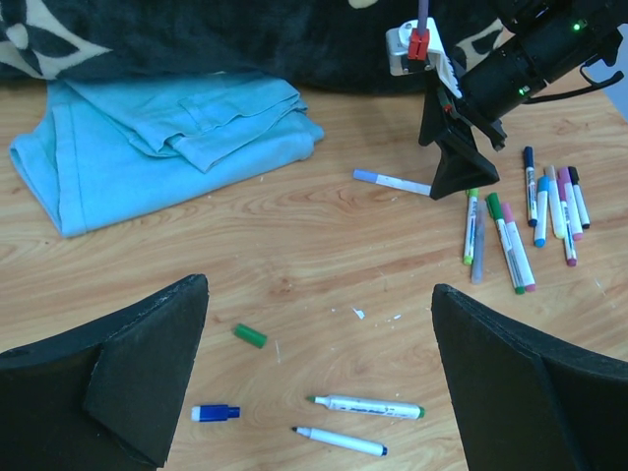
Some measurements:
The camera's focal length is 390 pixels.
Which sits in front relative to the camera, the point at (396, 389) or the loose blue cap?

the loose blue cap

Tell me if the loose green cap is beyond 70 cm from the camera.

no

